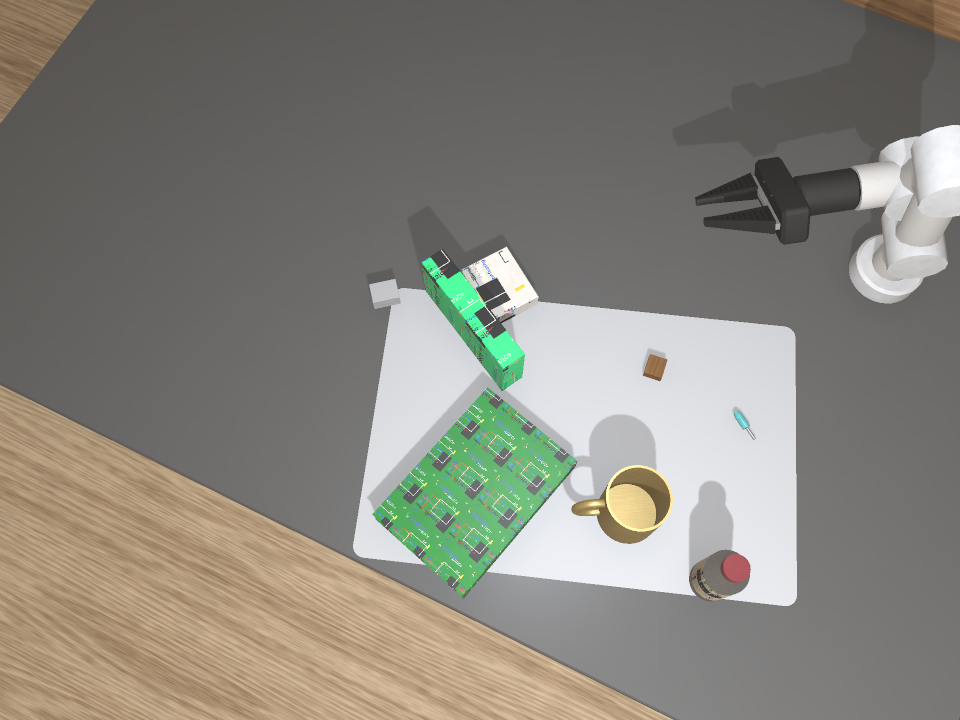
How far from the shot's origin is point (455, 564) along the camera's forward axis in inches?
42.73

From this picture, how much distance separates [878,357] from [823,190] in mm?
269

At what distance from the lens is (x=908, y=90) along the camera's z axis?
135.1cm

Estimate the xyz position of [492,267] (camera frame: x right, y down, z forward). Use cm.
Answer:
(1.7, -12.6, 122.5)

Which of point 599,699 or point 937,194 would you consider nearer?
point 937,194

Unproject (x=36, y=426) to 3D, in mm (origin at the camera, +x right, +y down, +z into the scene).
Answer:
(-953, 143, 1930)

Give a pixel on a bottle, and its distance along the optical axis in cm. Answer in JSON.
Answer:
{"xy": [720, 575], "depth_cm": 100.3}

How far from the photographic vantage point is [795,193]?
3.498 feet

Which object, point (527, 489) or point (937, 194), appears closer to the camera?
point (937, 194)

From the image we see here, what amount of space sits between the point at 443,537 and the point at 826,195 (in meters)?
0.619

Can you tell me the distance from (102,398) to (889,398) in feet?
3.427

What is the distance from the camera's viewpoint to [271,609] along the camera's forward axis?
179.8cm

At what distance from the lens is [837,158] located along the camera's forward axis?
51.67 inches

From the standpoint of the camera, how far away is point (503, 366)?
1.109 m

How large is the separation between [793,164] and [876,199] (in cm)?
25.0

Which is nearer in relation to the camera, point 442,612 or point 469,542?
point 469,542

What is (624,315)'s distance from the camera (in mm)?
1230

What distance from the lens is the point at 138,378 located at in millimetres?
1205

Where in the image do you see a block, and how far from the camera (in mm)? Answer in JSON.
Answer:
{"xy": [384, 293], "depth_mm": 1219}
